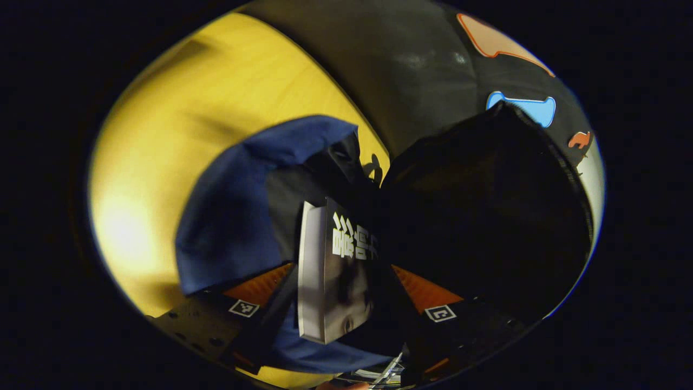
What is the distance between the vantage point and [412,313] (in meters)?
0.07

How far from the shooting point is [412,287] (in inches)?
4.00

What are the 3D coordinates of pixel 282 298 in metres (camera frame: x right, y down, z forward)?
(-0.043, 0.076, 0.092)

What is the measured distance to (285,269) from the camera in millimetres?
122

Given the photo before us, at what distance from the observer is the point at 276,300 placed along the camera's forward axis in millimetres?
82

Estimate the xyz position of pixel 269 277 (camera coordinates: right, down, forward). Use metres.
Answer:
(-0.056, 0.065, 0.105)

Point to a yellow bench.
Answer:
(163, 135)

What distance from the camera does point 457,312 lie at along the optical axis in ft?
0.19

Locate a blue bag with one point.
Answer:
[227, 216]

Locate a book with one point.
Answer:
[333,282]

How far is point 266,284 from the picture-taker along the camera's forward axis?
0.310ft

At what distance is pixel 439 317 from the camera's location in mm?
58

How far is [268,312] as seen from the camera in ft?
0.21

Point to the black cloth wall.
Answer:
[411, 65]
